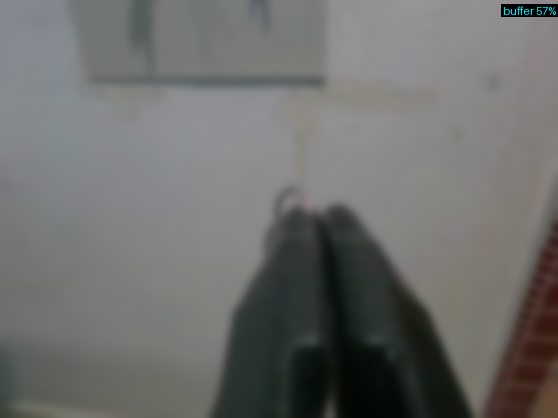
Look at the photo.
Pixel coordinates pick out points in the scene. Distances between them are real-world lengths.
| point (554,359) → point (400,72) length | 18.0 inches |
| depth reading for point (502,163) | 16.8 inches |
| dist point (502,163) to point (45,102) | 22.6 inches |
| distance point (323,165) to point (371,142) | 2.5 inches |
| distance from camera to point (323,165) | 18.2 inches |
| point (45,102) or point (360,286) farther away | Point (45,102) |
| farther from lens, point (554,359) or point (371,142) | Point (554,359) |
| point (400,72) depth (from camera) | 15.6 inches |
